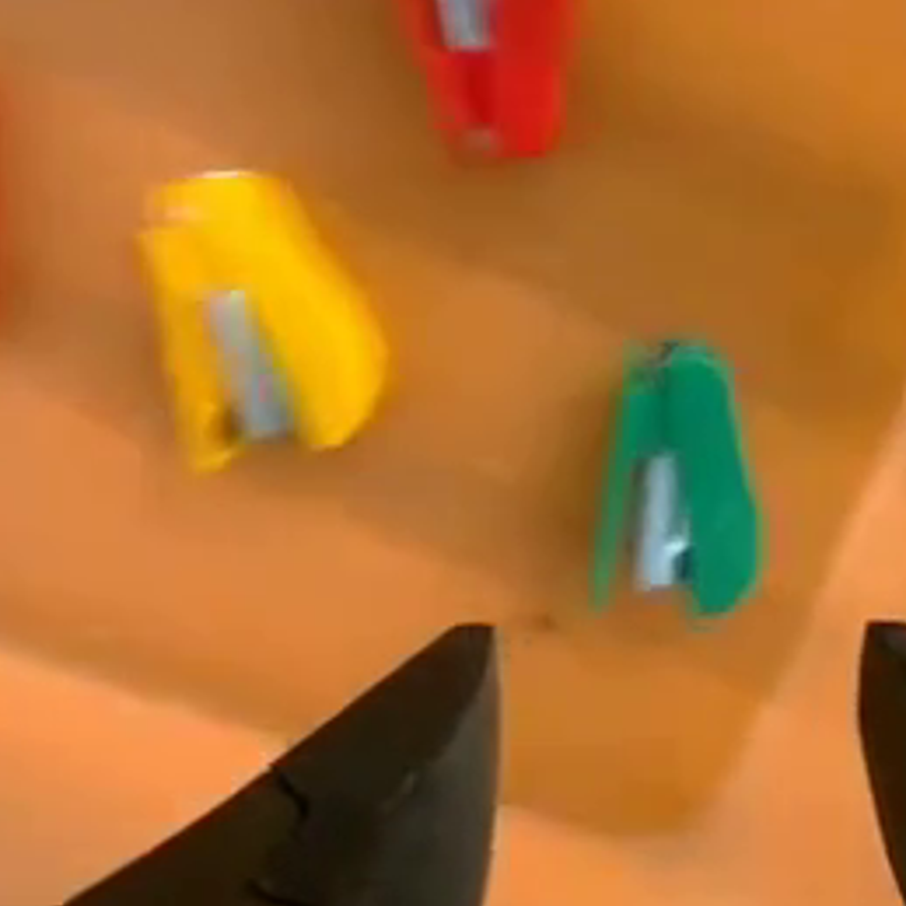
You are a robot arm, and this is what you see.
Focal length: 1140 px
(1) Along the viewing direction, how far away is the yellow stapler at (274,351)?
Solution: around 15.3 cm
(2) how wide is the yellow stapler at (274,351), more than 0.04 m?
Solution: no
